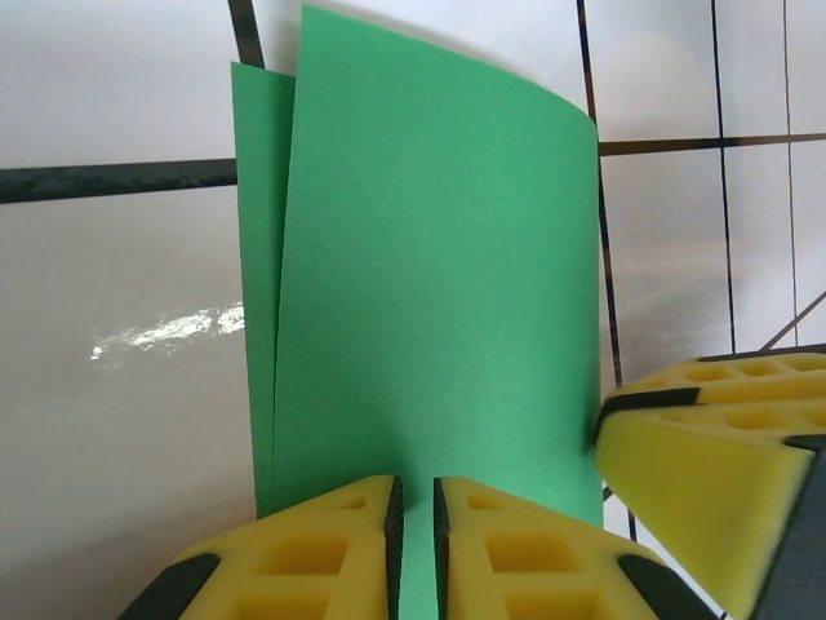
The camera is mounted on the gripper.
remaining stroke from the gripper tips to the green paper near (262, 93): 2 centimeters
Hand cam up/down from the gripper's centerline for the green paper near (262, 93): Up
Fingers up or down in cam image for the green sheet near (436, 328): Up
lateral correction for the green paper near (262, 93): Left
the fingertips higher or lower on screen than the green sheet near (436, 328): Lower
